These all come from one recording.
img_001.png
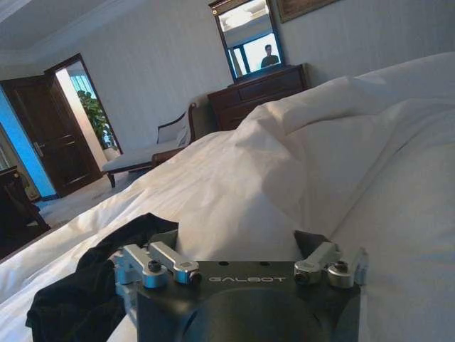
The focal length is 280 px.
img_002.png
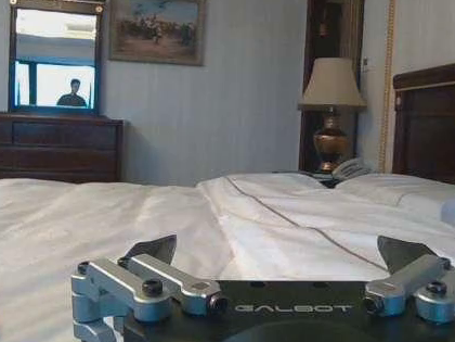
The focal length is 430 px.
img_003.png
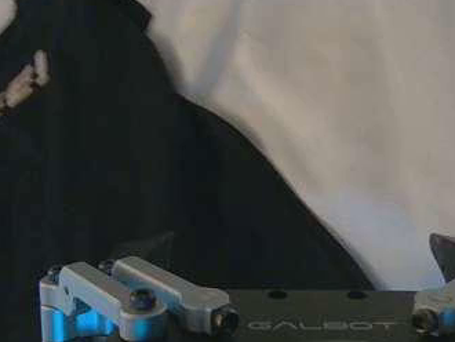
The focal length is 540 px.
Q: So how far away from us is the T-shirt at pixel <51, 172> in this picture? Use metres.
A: 0.42 meters
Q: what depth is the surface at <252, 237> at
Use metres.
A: 0.30 meters
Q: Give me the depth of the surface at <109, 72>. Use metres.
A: 0.47 meters
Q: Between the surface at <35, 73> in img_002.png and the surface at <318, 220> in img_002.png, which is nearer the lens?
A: the surface at <318, 220> in img_002.png
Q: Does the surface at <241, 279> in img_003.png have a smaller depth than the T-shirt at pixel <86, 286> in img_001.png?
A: yes
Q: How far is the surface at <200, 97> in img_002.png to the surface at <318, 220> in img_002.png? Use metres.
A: 3.04 meters
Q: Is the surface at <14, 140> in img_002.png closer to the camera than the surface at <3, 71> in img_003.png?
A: no
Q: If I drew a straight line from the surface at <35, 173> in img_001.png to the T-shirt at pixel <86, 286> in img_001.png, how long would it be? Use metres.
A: 4.87 meters
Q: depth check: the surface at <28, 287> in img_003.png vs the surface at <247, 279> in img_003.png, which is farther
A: the surface at <28, 287> in img_003.png
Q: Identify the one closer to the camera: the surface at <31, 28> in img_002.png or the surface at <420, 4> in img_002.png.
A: the surface at <420, 4> in img_002.png
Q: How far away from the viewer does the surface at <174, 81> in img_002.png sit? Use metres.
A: 3.69 meters
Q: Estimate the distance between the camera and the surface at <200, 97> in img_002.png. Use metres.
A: 3.74 meters
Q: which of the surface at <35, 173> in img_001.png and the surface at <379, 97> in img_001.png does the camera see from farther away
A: the surface at <35, 173> in img_001.png
